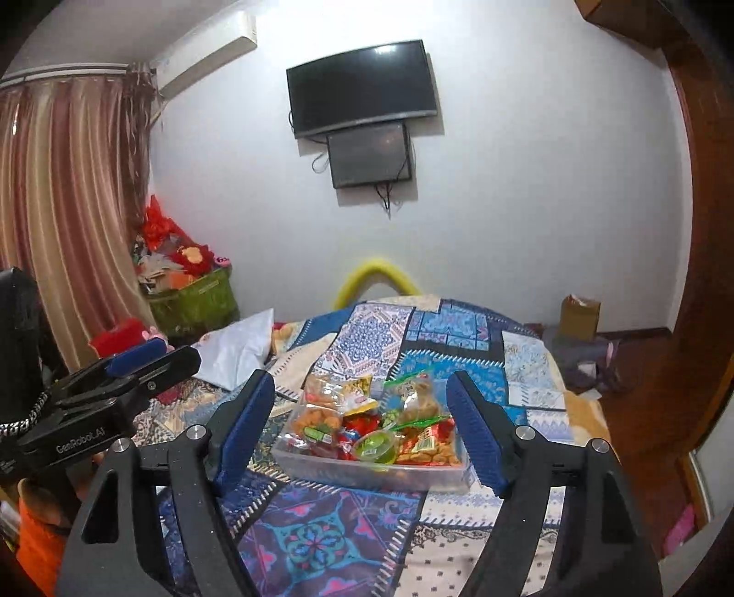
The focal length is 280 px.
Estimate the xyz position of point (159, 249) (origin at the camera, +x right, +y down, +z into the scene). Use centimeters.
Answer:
(-141.3, -39.2, 162.8)

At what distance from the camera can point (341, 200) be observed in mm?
1403

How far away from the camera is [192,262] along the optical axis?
4.948 ft

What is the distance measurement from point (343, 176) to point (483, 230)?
734mm

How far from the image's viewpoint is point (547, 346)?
110.9cm

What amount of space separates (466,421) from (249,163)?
1.731 m

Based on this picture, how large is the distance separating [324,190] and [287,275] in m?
0.558

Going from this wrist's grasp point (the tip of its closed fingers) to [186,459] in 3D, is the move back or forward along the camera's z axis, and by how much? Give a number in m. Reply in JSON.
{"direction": "back", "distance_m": 0.065}

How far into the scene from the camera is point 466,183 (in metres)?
1.204

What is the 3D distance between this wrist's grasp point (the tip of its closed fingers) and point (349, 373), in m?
0.465

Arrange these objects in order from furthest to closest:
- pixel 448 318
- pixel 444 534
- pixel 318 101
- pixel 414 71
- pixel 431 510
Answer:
pixel 318 101 → pixel 414 71 → pixel 448 318 → pixel 431 510 → pixel 444 534

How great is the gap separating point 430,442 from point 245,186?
1.658m

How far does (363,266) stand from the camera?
1.516 meters

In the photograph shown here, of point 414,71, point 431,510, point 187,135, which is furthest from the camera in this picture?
point 187,135

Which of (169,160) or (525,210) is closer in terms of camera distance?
(525,210)

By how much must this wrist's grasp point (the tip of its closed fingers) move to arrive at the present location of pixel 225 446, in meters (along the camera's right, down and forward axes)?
(-0.043, 0.008, -0.055)

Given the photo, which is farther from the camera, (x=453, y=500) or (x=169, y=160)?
(x=169, y=160)

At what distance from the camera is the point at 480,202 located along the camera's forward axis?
1.224 metres

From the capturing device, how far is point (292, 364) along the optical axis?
2.071ft

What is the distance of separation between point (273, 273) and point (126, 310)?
3.423 feet

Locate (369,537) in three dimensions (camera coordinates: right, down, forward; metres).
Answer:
(0.012, 0.272, 0.251)

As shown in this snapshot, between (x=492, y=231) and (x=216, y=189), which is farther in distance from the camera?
(x=216, y=189)

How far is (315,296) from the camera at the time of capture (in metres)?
1.671

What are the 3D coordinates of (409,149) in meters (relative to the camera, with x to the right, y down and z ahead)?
(0.237, -0.718, 1.165)

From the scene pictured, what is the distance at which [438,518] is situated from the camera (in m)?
0.262

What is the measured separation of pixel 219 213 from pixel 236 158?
375 millimetres

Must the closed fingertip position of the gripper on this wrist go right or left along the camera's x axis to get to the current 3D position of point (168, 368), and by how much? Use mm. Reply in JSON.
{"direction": "left", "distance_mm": 108}
